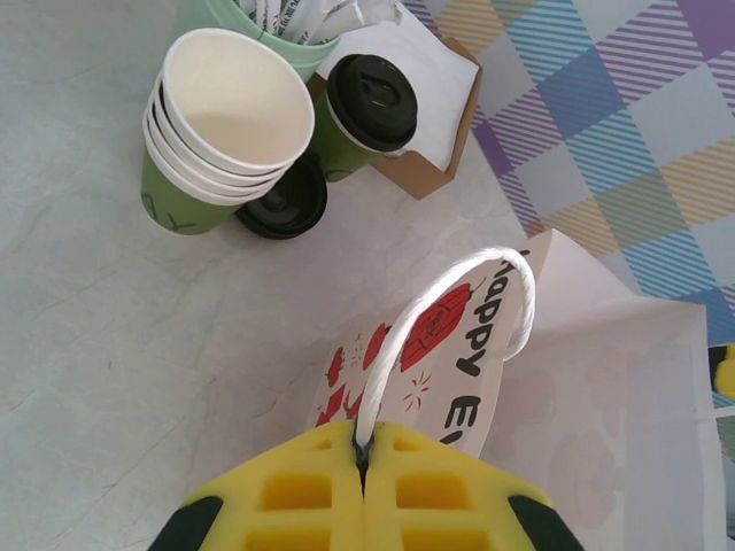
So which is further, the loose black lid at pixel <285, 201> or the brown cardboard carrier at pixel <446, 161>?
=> The brown cardboard carrier
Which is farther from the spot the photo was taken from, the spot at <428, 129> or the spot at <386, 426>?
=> The spot at <428, 129>
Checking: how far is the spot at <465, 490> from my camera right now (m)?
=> Approximately 0.067 m
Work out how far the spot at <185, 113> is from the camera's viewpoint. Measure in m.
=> Approximately 0.278 m
